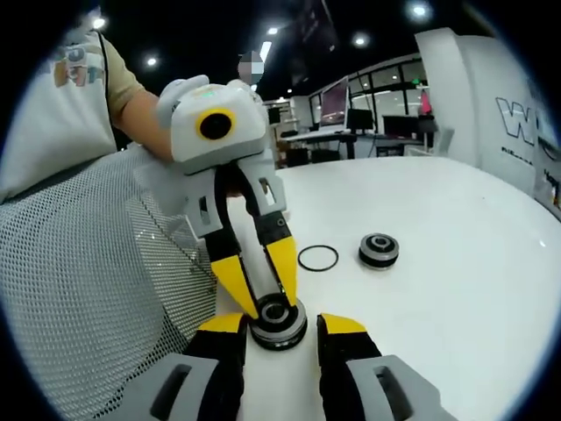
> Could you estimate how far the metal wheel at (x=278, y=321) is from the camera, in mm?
Its depth is about 109 mm.
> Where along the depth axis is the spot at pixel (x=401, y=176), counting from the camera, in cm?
It's roughly 41.4 cm from the lens.
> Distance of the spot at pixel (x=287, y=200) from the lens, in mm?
Close to 342 mm.
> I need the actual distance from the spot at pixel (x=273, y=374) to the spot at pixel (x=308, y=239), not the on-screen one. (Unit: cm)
approx 15.9 cm
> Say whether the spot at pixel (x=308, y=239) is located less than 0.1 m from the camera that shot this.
No.
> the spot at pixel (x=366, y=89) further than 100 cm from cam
Yes.
